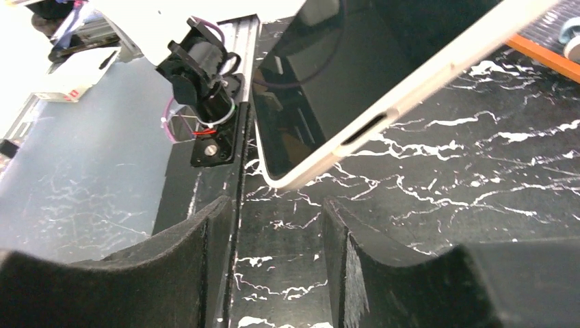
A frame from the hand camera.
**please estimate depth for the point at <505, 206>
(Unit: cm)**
31.0 cm

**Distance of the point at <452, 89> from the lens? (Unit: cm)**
41.2 cm

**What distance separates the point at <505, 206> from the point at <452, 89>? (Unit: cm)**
18.2 cm

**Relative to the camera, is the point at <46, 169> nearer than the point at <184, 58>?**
No

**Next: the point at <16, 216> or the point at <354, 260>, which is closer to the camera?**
The point at <354, 260>

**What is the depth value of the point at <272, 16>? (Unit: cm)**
63.5 cm

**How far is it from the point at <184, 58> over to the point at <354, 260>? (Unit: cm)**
36.3 cm

